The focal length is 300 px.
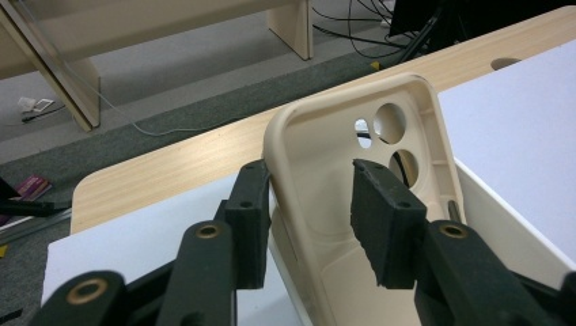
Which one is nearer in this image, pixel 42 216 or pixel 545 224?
pixel 545 224

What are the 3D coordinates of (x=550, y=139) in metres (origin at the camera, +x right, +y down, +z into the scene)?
(0.243, -0.022, 0.270)

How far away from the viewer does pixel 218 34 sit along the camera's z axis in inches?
82.27

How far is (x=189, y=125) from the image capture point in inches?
55.89

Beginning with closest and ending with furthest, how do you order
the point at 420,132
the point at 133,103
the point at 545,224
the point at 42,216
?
the point at 420,132, the point at 545,224, the point at 42,216, the point at 133,103

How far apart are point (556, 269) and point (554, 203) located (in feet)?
0.556

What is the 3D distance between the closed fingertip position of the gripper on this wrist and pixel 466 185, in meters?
0.076

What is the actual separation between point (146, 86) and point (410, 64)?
166.7 centimetres

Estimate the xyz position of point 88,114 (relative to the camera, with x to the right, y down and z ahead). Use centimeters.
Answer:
(-98.1, -24.0, 144.3)

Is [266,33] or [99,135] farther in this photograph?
[266,33]

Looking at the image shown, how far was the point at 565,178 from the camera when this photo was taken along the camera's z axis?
0.790ft

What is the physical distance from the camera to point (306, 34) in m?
1.599

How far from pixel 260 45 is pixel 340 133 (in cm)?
196.4

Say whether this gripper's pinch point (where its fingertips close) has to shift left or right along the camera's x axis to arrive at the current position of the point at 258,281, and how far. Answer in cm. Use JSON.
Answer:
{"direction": "left", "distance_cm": 1.7}

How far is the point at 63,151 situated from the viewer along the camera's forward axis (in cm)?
138.4

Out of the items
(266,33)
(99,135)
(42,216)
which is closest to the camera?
(42,216)

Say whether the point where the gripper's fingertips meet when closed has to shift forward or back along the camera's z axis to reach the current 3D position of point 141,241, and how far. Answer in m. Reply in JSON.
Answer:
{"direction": "forward", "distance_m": 0.122}

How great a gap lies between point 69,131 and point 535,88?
1807 millimetres

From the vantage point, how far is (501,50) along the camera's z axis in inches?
16.28

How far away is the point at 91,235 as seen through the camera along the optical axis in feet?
0.794

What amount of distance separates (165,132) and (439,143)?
1.438 m

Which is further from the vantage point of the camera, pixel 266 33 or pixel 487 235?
pixel 266 33

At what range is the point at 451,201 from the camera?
0.133 metres

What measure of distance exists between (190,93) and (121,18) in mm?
471

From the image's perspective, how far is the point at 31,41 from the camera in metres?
1.151

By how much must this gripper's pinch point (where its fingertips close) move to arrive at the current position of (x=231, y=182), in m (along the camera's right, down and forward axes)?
(-0.061, 0.010, 0.156)

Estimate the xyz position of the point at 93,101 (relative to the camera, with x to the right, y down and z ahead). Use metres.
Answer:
(-1.031, -0.330, 1.549)
